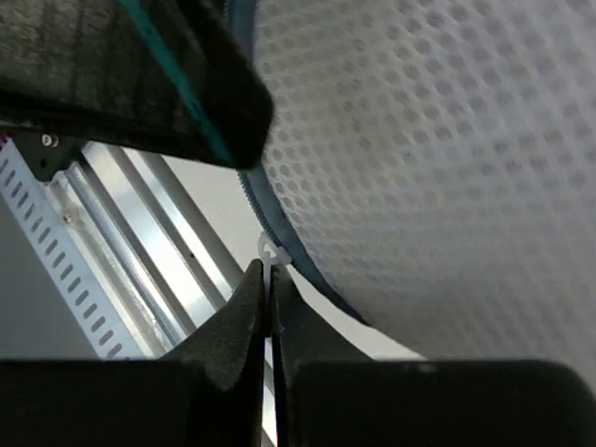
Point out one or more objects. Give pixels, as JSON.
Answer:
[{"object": "bag", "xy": [477, 116]}]

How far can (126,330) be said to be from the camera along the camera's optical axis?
1.078 feet

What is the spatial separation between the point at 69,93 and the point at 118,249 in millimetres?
270

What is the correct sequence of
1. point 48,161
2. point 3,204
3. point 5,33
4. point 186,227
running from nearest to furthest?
1. point 5,33
2. point 186,227
3. point 48,161
4. point 3,204

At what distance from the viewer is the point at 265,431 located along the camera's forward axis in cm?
9.3

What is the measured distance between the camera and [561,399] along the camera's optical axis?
0.034 m

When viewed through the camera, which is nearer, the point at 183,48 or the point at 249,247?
the point at 183,48

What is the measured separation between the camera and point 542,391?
0.034m

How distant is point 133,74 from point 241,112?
1.6 centimetres

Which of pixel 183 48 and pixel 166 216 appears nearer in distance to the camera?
pixel 183 48

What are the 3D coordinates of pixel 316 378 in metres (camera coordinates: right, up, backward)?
(0.001, -0.011, -0.037)

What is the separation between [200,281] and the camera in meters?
0.297

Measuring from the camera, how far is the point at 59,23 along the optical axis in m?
0.064

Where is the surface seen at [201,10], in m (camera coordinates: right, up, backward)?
(-0.013, 0.029, -0.064)

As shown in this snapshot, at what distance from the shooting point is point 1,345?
394mm

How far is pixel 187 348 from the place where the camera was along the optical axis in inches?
3.38
